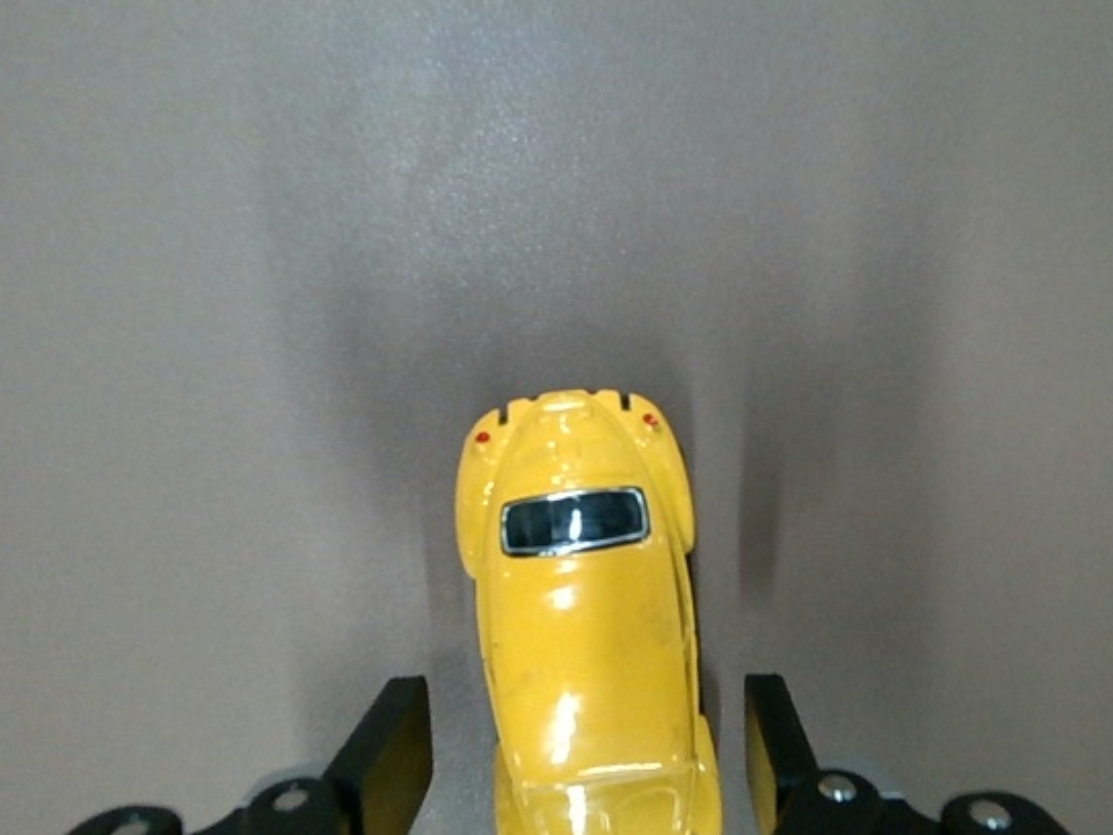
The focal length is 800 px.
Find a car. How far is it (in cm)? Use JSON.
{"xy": [574, 513], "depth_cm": 14.8}
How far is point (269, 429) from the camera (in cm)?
16.9
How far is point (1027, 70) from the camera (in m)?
0.170
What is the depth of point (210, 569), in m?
0.172
